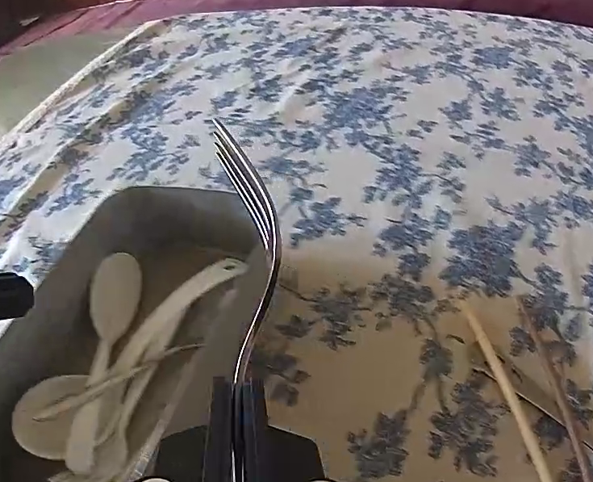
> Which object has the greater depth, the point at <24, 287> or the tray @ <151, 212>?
The tray @ <151, 212>
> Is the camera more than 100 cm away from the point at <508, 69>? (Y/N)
N
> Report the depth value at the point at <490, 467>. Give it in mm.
205 mm
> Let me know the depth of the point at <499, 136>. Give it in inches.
15.2 in
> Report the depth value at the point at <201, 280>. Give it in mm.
289 mm
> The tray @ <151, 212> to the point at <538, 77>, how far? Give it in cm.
40.3 cm
